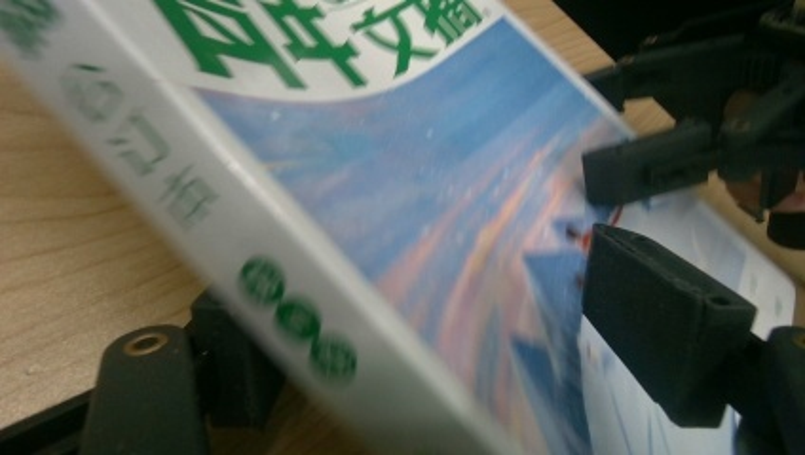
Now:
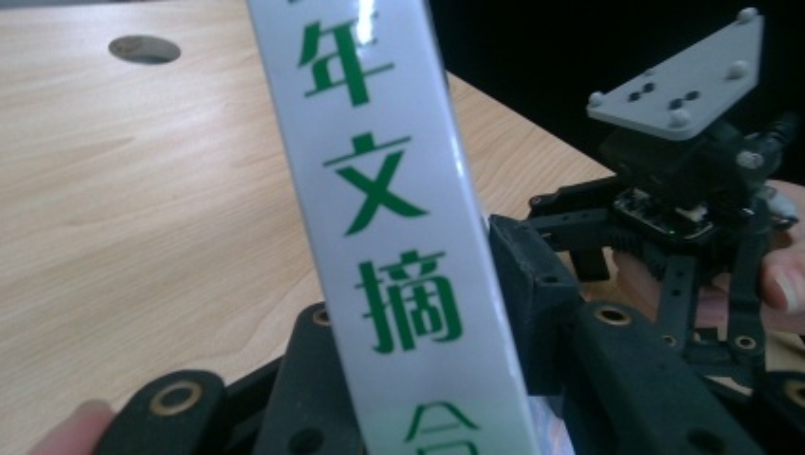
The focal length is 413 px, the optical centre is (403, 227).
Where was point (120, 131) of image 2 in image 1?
out of view
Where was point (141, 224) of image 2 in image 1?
out of view
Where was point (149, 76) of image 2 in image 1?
out of view
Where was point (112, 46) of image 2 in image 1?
out of view
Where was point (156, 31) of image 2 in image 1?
out of view
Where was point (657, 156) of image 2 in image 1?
moved
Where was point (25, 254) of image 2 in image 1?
out of view
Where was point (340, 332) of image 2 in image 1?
moved
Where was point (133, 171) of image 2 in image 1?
out of view
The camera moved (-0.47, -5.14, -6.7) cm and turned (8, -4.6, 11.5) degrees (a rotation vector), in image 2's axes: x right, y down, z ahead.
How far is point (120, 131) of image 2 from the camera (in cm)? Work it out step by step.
Match in image 1: out of view, so can't triangulate
Depth ≈ 25.8 cm
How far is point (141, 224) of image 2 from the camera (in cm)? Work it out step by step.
Match in image 1: out of view, so can't triangulate
Depth ≈ 21.4 cm
